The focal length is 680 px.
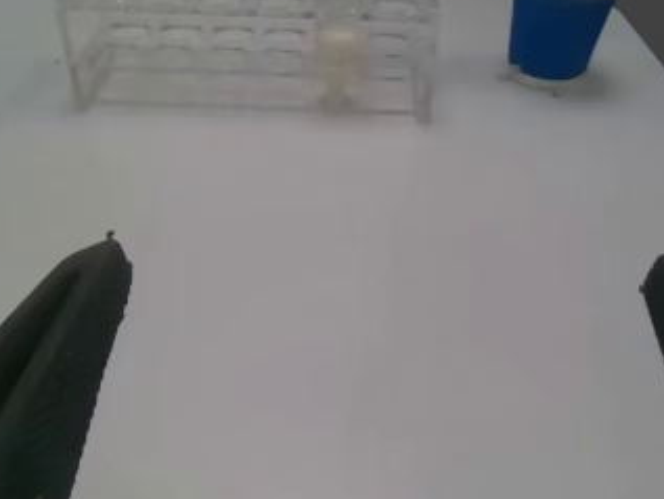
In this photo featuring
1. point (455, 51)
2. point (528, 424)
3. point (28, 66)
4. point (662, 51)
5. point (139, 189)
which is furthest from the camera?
point (662, 51)

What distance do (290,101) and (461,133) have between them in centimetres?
11.8

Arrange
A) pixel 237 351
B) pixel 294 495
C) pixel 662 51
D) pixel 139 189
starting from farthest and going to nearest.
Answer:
pixel 662 51
pixel 139 189
pixel 237 351
pixel 294 495

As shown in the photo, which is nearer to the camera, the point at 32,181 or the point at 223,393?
the point at 223,393

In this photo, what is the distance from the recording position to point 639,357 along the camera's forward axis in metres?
0.302

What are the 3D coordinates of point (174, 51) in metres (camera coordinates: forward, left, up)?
(0.493, 0.111, 0.139)

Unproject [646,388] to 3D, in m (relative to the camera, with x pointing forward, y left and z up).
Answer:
(0.287, -0.135, -0.060)

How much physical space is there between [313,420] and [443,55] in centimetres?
36.9

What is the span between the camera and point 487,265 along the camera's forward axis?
350mm

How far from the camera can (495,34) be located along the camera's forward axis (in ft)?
1.902

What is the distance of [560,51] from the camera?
489 millimetres

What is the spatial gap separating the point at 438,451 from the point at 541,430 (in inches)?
1.73

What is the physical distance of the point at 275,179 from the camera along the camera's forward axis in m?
0.405

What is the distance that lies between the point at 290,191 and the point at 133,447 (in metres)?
0.184

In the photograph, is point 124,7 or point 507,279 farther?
point 124,7

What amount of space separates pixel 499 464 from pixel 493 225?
157mm

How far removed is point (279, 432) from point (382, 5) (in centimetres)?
32.1

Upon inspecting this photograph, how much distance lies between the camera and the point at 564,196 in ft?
1.318

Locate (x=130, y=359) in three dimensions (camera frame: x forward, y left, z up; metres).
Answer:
(0.292, 0.087, -0.048)

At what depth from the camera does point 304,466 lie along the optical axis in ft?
0.831

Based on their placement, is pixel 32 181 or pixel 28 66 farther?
pixel 28 66

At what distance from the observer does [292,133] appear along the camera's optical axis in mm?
446

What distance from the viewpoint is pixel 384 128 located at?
0.454m
